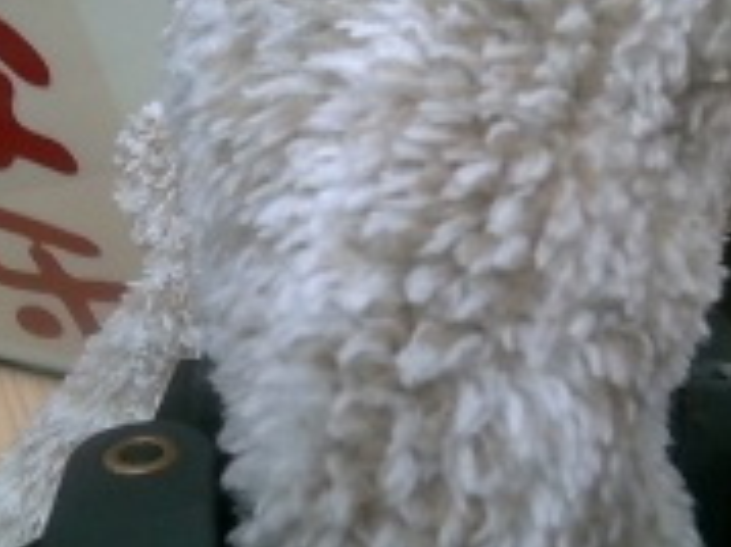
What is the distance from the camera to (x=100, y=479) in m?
0.072

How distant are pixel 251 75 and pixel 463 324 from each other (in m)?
0.029

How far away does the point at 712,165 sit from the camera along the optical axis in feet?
0.250

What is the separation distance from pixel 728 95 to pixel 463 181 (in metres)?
0.025

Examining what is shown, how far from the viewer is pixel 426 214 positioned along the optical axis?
0.069 m

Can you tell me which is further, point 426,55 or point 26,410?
point 26,410

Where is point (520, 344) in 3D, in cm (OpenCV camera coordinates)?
(1.2, 0.5, 6.8)

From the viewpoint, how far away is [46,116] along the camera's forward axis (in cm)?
16.3

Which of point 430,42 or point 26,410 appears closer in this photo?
point 430,42

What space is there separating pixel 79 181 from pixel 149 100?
0.106ft

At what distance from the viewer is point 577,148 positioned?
0.233ft

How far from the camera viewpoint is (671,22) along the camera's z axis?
71 mm

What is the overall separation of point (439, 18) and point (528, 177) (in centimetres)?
1.5

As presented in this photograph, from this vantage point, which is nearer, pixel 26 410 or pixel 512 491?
pixel 512 491

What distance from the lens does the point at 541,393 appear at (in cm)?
6.7

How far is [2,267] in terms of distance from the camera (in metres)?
0.208

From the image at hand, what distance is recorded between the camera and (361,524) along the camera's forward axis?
6.6 cm

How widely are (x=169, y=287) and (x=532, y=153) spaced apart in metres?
0.059

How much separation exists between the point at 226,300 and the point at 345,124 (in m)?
0.018

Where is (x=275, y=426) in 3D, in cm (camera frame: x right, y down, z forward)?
(-0.7, 1.2, 7.0)

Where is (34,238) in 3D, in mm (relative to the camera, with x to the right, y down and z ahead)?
(-72, -8, 194)
